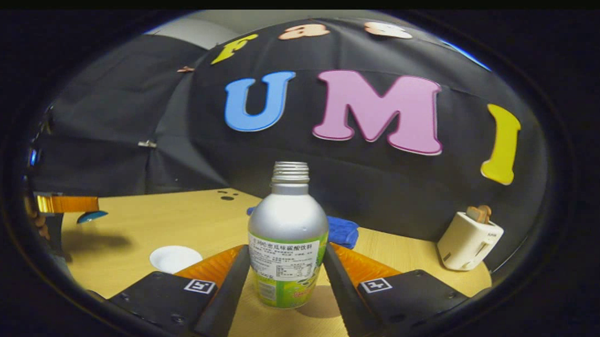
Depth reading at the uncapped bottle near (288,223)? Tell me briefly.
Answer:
That's 10.4 cm.
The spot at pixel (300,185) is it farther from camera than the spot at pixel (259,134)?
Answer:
No.
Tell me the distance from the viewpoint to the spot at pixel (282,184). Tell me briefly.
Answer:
It's roughly 11.9 cm from the lens.
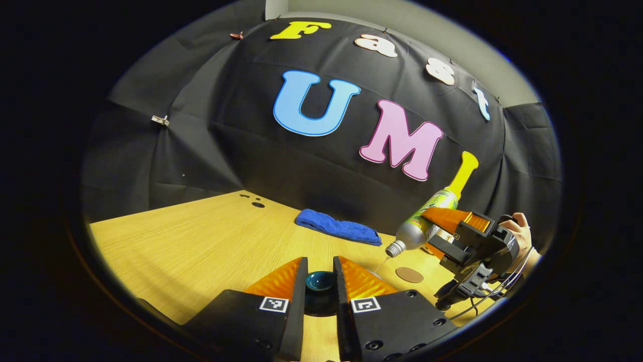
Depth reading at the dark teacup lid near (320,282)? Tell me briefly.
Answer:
That's 10.9 cm.
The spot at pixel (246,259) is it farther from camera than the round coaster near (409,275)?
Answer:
No.
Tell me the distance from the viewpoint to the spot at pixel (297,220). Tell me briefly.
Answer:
It's roughly 58.1 cm from the lens.
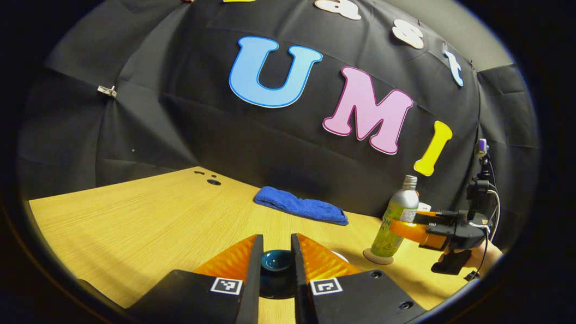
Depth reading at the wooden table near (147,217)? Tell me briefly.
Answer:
That's 23.8 cm.
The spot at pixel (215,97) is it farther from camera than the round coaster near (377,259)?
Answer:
Yes.
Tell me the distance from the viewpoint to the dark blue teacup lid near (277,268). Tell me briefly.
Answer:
It's roughly 10.0 cm from the lens.
